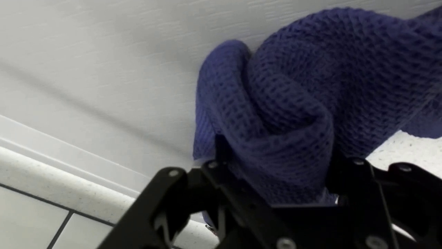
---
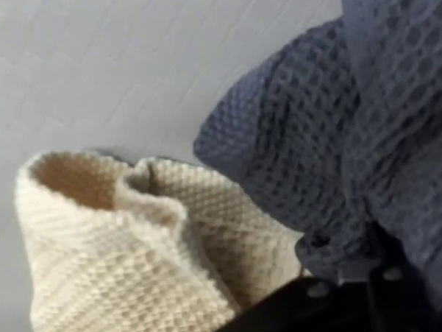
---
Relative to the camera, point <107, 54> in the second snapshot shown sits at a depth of 177 millimetres.
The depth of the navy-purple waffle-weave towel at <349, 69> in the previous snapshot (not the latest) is 136 millimetres.
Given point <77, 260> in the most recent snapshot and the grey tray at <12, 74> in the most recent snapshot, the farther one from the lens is the grey tray at <12, 74> in the most recent snapshot.
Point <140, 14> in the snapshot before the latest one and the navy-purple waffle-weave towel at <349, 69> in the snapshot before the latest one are 122 millimetres apart.
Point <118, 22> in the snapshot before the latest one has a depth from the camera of 153 millimetres.
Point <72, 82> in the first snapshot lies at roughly 185 millimetres from the camera.
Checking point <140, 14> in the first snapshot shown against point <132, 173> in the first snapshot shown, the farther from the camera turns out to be point <132, 173> in the first snapshot shown.
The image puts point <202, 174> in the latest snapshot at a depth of 179 millimetres.
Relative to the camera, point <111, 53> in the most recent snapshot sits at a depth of 176 millimetres.
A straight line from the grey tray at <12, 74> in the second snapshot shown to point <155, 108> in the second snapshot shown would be 47 millimetres long.
